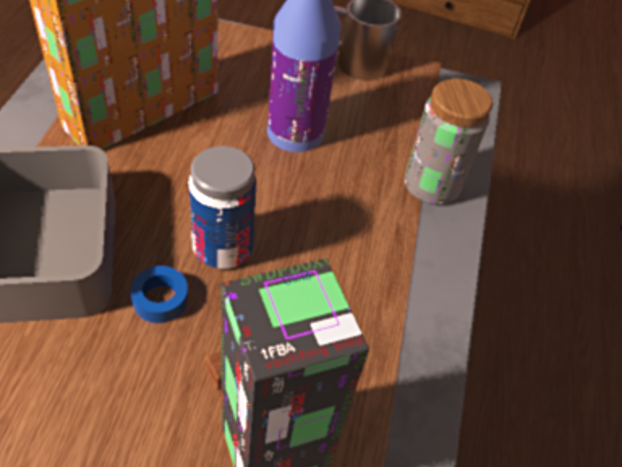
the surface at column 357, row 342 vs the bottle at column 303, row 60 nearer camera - the surface at column 357, row 342
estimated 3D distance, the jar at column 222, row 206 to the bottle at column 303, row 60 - 7.6 inches
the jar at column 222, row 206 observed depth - 23.3 inches
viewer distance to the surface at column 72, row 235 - 26.5 inches
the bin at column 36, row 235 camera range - 26.3 inches
